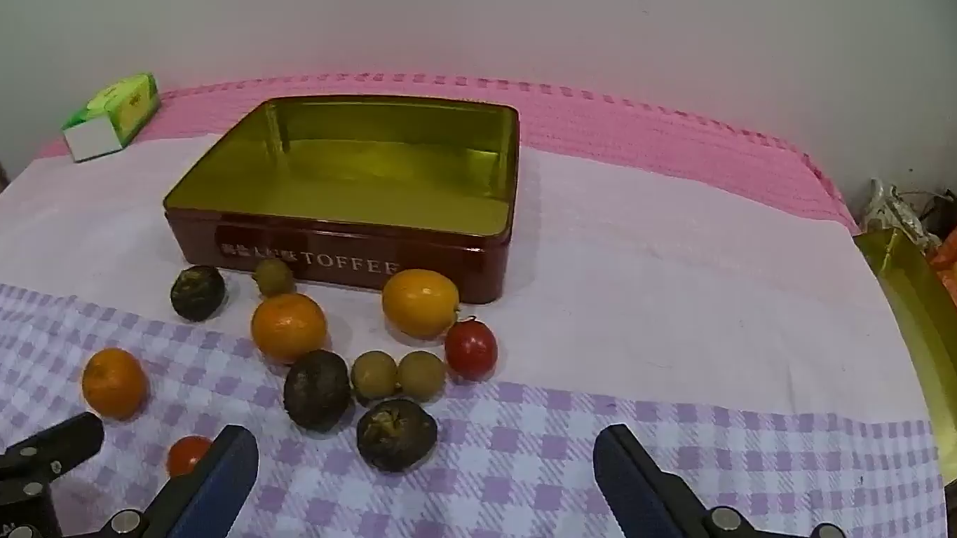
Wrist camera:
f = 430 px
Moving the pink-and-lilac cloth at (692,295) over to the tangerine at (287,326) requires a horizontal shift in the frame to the left.
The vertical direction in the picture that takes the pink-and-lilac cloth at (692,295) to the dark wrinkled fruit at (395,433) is down.
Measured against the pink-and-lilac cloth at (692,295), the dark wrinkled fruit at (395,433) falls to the left in the image.
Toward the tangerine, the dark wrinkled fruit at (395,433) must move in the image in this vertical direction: up.
